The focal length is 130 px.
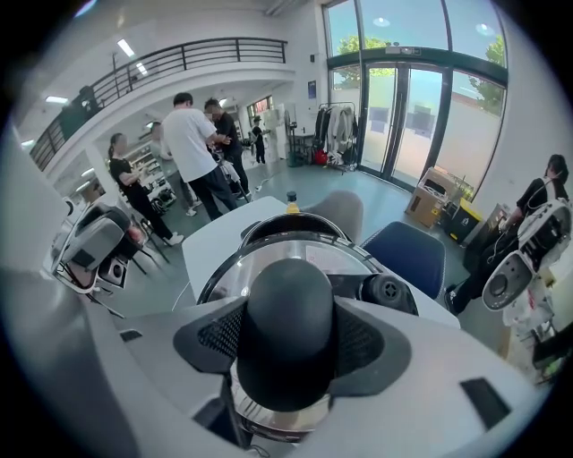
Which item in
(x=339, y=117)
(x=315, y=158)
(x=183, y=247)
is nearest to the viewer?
(x=183, y=247)

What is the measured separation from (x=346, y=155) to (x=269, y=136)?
3.39m

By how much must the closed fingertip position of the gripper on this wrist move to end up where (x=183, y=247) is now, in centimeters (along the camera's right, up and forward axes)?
(-61.0, -3.2, 55.8)

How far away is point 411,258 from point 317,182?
2892mm

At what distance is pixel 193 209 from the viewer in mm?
2538

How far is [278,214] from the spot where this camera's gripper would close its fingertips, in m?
0.73

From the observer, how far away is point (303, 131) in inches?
158.89

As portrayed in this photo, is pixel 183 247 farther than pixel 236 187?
No

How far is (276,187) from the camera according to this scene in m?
3.06

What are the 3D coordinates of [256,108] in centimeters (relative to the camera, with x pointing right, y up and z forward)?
(-150.5, 549.3, 466.0)

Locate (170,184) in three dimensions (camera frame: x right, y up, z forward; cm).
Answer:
(-227.9, 91.3, 199.8)

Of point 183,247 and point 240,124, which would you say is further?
point 240,124

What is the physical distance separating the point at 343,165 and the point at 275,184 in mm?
1986

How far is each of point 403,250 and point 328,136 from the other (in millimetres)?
3633

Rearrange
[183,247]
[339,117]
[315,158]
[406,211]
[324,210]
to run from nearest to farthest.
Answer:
1. [183,247]
2. [324,210]
3. [406,211]
4. [339,117]
5. [315,158]

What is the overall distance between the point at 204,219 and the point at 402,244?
109.71 inches

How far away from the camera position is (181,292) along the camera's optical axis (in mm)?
1303

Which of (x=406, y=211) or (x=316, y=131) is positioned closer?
(x=406, y=211)

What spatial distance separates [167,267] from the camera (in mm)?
1562

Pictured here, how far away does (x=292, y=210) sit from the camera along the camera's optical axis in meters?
0.53

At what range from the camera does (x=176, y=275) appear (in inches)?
57.87

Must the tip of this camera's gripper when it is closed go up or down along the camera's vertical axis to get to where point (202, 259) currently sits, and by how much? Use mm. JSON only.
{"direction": "down", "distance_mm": 83}

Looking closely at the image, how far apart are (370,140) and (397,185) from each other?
4.418ft

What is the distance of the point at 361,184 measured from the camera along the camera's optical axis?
2.91 metres

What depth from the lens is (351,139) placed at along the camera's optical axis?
2.83m

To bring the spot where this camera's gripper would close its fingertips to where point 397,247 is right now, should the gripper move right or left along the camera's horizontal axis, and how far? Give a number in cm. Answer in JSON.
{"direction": "right", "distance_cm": 51.5}

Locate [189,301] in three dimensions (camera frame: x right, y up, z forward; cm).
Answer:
(-115.4, -78.1, 123.8)
